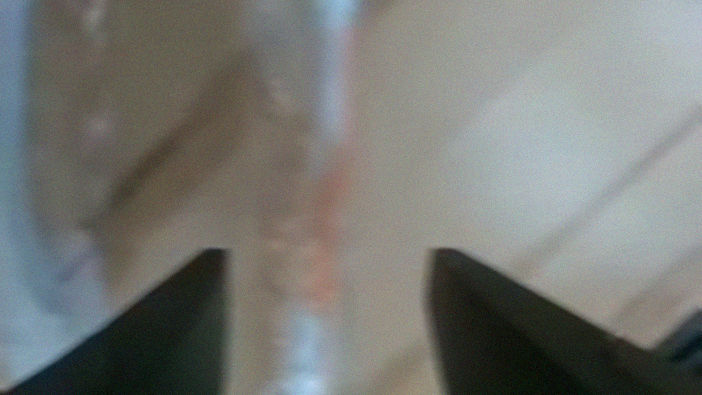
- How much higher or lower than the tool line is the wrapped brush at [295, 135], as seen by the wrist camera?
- Up 19 millimeters.
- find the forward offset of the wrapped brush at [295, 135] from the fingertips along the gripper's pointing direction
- 15 millimeters.
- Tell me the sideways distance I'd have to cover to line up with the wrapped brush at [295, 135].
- Left 7 millimeters.
